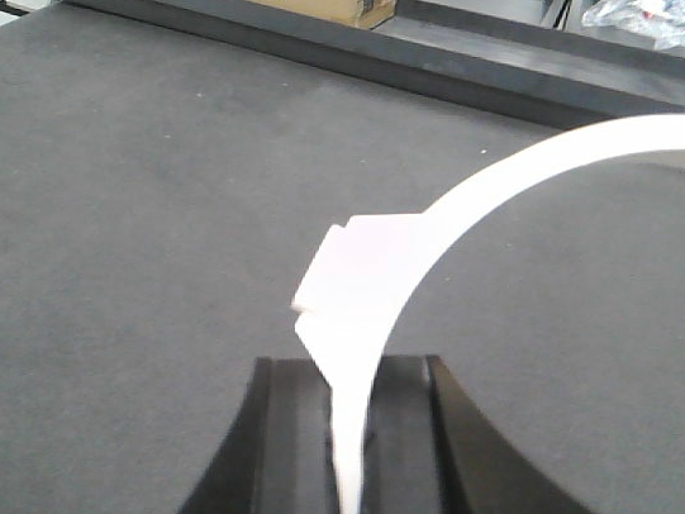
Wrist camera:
Question: Distance of the spot at pixel (432, 157) from the lens? Answer in a sentence.
Answer: In camera coordinates, the spot at pixel (432, 157) has a depth of 33.2 inches.

Question: What is the Euclidean distance between the spot at pixel (432, 157) and the spot at pixel (428, 409)? Answer in a sentence.
Answer: Taking depth into account, the spot at pixel (432, 157) and the spot at pixel (428, 409) are 30.3 inches apart.

Question: How much further from the camera does the spot at pixel (374, 123) appear to be than the spot at pixel (551, 437)? Answer in a sentence.
Answer: Seen from the camera, the spot at pixel (374, 123) lies further off than the spot at pixel (551, 437) by about 14.7 inches.

Question: Between the spot at pixel (156, 260) and the spot at pixel (422, 196), what's closest to the camera? Answer in a sentence.
Answer: Of the spot at pixel (156, 260) and the spot at pixel (422, 196), the lower depth value goes to the spot at pixel (156, 260).

Question: Taking depth into account, what's the distance between the spot at pixel (551, 437) and the spot at pixel (156, 260)? Answer in a sentence.
Answer: The Euclidean distance from the spot at pixel (551, 437) to the spot at pixel (156, 260) measures 15.8 inches.

Question: Does the spot at pixel (602, 210) appear closer to the camera than the spot at pixel (428, 409) in this picture? (Y/N)
Answer: N

Question: Between the spot at pixel (374, 123) and the spot at pixel (602, 210), what's the distance? Answer in a sentence.
Answer: The distance from the spot at pixel (374, 123) to the spot at pixel (602, 210) is 12.9 inches.

